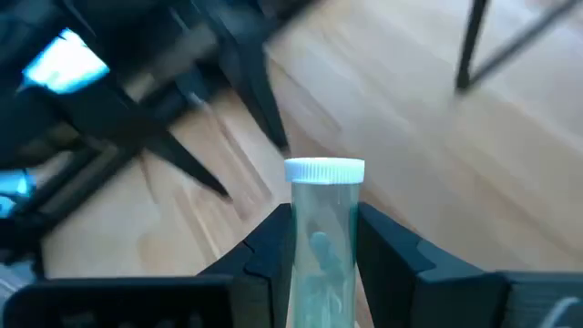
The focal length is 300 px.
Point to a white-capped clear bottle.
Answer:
[321, 227]

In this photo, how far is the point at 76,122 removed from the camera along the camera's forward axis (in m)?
0.127

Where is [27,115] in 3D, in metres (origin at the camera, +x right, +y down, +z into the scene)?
(-0.107, -0.019, 0.115)

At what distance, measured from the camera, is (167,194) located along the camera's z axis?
36.1 cm

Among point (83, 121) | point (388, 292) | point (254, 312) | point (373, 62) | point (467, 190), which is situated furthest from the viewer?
point (373, 62)

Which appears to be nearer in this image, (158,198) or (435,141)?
(435,141)

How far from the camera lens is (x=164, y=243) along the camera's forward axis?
1.107 ft

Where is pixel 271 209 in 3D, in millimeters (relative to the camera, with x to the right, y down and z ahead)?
(-26, 46, 305)

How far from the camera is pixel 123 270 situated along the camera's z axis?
0.345m

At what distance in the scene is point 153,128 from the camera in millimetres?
155

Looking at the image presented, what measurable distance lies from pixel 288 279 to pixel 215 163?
28.3cm

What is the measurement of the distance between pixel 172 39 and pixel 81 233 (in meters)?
0.363

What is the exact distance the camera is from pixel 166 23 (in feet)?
0.483

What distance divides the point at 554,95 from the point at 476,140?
73mm

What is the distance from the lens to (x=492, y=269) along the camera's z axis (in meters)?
0.223

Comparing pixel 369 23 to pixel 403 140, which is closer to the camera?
pixel 403 140

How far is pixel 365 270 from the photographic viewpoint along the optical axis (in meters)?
0.088

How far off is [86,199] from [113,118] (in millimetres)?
353
